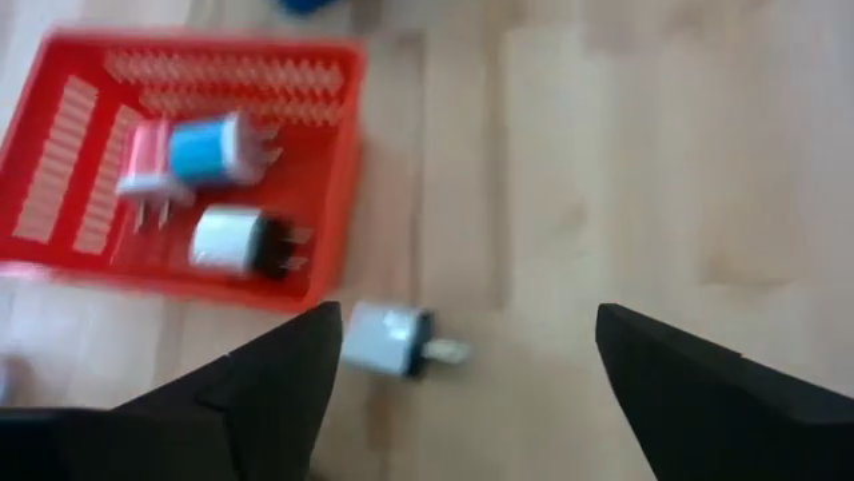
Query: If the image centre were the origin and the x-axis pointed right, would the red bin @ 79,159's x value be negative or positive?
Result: negative
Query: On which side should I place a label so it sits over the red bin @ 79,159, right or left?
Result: left
